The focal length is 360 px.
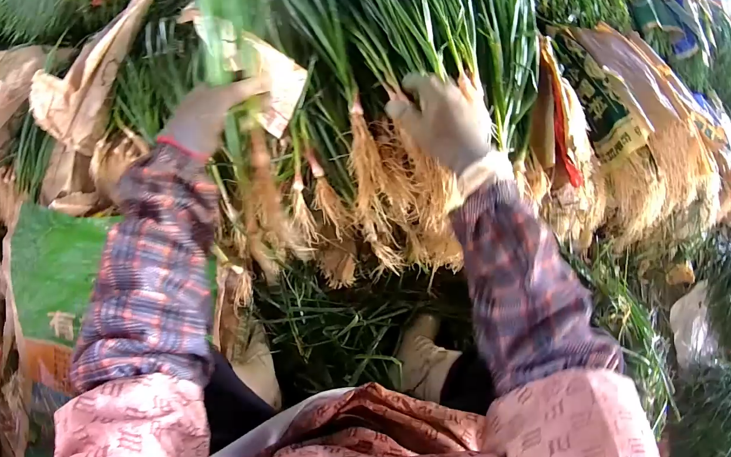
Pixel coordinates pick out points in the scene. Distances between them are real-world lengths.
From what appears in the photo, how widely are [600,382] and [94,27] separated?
1.509 metres

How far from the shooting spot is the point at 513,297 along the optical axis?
32.5 centimetres

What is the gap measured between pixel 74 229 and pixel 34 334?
322 mm

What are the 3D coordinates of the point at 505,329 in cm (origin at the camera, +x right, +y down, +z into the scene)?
(13.3, 9.5, 31.1)

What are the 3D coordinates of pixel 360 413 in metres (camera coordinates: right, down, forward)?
(-0.001, 0.222, 0.394)

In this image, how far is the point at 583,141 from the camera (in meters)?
0.650

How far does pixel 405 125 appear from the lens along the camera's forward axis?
1.188 feet

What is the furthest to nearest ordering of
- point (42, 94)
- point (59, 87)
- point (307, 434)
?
point (59, 87), point (42, 94), point (307, 434)

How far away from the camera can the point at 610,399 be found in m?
0.218

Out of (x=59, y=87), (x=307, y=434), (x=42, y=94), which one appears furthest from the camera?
(x=59, y=87)

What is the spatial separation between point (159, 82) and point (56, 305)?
1.798 feet

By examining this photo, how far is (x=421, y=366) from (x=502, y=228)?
39.4 cm

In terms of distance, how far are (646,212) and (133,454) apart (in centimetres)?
103.6

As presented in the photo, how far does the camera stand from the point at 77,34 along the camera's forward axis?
805 millimetres

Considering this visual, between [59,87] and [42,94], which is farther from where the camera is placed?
[59,87]

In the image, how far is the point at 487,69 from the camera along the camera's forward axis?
57.8cm

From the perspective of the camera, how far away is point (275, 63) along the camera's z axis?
51.1 cm

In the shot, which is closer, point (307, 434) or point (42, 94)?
point (307, 434)

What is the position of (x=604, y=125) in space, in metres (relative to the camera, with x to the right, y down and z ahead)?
(0.643, -0.251, 0.775)

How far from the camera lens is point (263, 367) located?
0.630 m

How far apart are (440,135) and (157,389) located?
0.341m

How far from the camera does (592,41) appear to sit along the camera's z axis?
0.821m
